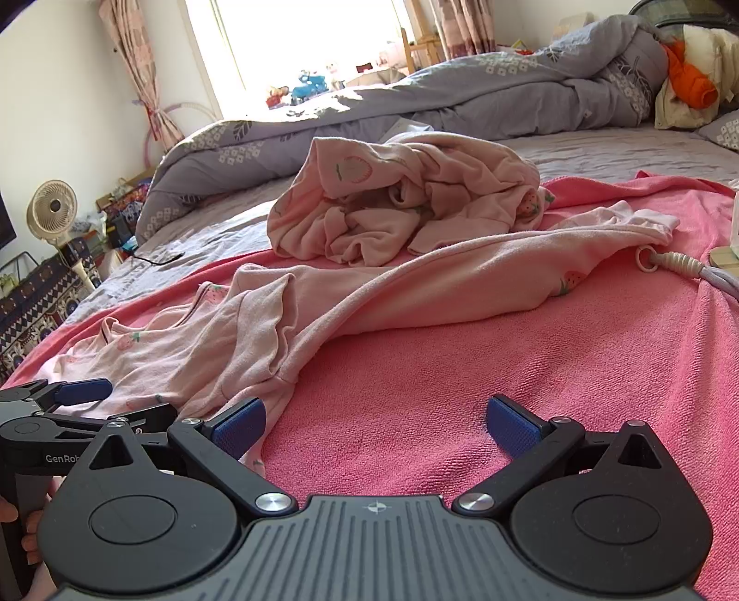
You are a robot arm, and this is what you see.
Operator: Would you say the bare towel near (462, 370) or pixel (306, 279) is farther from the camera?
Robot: pixel (306, 279)
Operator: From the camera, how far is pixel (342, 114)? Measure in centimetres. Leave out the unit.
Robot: 75.4
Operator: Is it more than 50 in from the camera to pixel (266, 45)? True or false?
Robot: true
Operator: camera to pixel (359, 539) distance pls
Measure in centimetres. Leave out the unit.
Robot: 4.7
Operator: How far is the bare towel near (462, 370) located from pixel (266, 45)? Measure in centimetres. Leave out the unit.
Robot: 327.7
